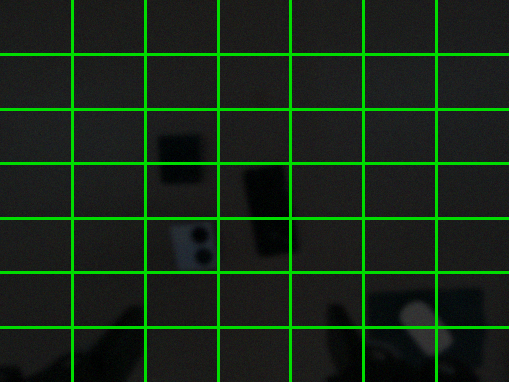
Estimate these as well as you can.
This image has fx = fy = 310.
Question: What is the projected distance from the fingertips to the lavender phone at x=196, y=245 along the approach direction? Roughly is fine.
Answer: 38 cm

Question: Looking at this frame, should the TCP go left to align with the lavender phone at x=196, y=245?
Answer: Yes

